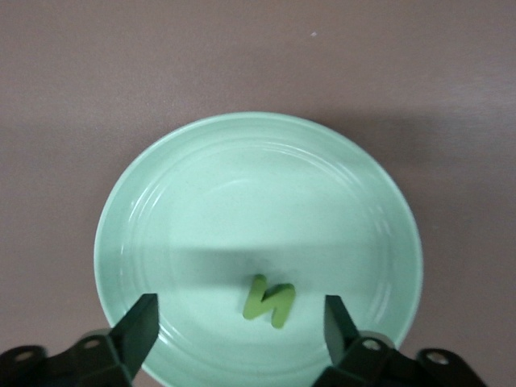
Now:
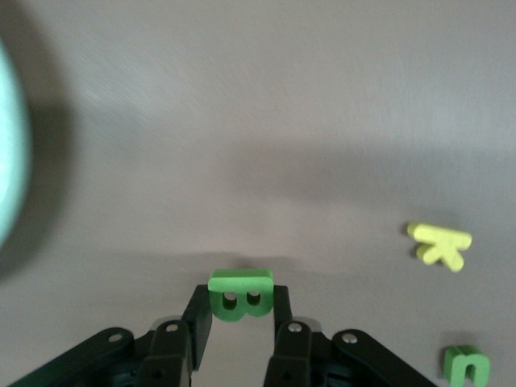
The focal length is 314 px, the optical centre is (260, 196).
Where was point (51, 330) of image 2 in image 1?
out of view
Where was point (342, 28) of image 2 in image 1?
out of view
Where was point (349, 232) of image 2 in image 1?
out of view
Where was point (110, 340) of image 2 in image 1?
on the gripper
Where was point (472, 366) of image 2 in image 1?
out of view
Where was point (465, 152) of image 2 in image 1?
out of view
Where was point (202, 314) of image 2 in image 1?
on the gripper
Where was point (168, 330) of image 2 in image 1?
on the gripper
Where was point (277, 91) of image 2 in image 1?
out of view
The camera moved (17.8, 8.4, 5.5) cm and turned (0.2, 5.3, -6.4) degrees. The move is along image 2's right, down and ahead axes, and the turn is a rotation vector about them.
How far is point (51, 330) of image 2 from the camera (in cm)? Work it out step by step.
Match in image 1: out of view, so can't triangulate
Depth ~ 18.7 cm
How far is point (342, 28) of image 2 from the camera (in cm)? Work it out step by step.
Match in image 1: out of view, so can't triangulate
Depth ~ 15.4 cm
